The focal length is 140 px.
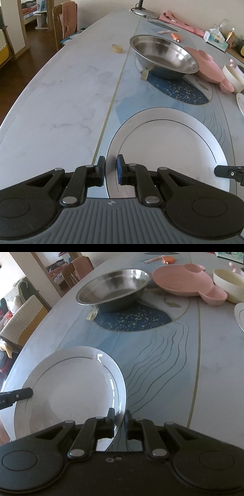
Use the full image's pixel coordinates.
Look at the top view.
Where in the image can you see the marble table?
(60, 105)

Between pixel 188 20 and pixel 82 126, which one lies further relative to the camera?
pixel 188 20

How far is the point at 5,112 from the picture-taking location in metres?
0.978

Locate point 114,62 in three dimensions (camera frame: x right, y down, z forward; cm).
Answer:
(-1.6, -14.8, 32.8)

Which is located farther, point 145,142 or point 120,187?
point 145,142

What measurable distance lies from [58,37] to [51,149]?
0.930 metres

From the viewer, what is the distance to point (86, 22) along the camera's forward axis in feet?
3.372

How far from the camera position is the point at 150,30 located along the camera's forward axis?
53.8 cm

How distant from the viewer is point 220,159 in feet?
0.603

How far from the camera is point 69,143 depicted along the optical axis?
0.647ft

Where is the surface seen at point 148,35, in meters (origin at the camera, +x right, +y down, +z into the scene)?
(0.081, -0.251, 0.348)

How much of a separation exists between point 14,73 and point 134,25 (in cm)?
154.9

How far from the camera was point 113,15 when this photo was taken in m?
0.621

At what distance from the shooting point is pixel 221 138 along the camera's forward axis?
25.3cm

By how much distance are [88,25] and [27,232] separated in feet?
4.629

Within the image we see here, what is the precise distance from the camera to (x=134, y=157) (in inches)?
6.65

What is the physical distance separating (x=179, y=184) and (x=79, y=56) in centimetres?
35.8

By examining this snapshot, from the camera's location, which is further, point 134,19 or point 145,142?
point 134,19
